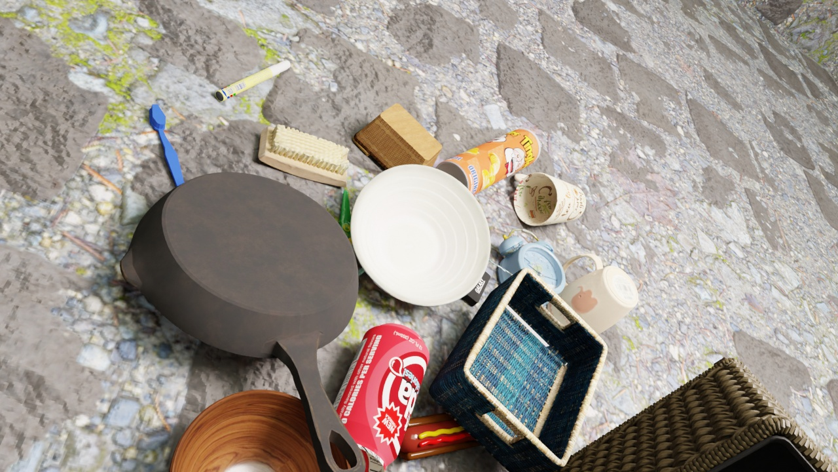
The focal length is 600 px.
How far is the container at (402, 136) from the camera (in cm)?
83.0
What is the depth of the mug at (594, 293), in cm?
84.1
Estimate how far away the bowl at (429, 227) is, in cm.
73.5
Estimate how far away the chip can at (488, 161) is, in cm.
91.5
